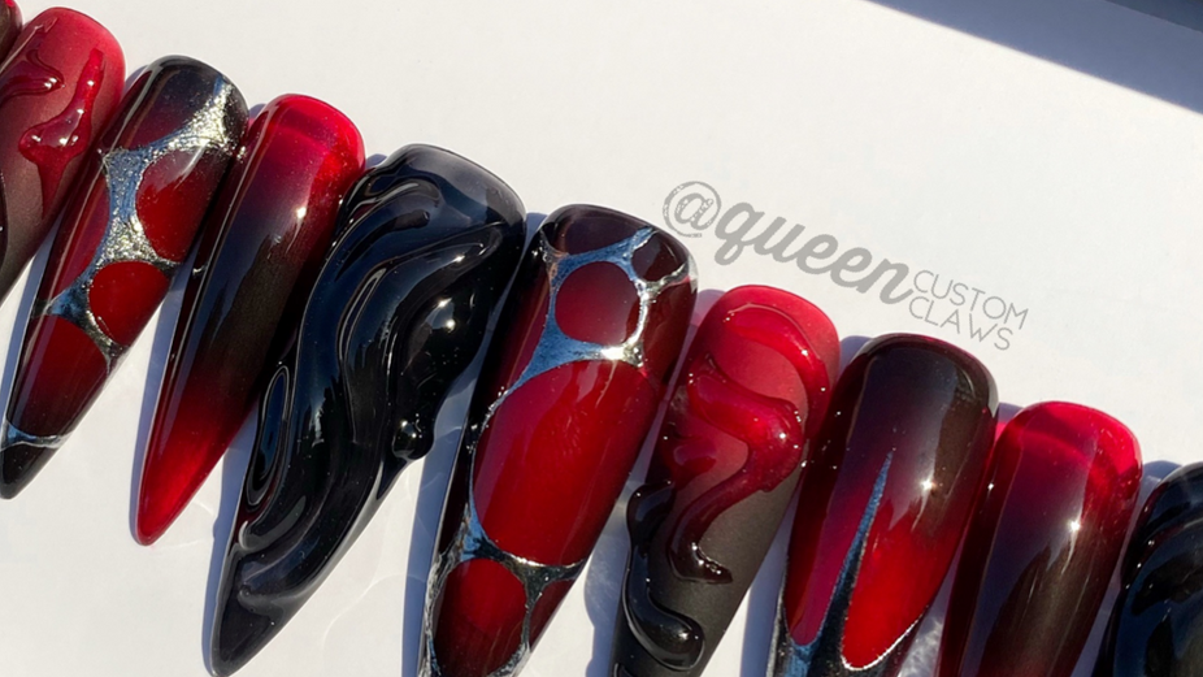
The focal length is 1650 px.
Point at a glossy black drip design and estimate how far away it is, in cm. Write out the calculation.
Pixel: (364, 380)
Opposite edges: (218, 671), (469, 163)
Size in the image = √((469 − 218)² + (671 − 163)²) = 567 px
Physical size ≈ 3.5 cm
Distance = focal length × physical size / size in the image = 1650 × 3.5 / 567 = 10.2 cm
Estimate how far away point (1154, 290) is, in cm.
10.2
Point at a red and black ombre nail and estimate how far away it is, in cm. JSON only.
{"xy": [544, 454], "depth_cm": 9.7}
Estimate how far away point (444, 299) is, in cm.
10.0
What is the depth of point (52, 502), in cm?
11.1
